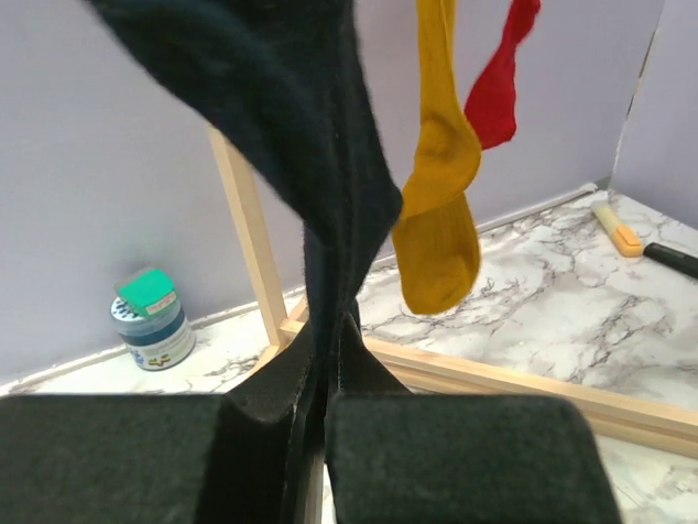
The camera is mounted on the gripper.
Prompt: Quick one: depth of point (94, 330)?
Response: 46.4 centimetres

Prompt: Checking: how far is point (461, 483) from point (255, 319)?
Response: 48.2 centimetres

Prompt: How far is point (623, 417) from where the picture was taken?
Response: 33.0 centimetres

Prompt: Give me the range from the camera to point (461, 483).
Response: 2.9 centimetres

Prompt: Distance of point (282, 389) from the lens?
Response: 8.2 centimetres

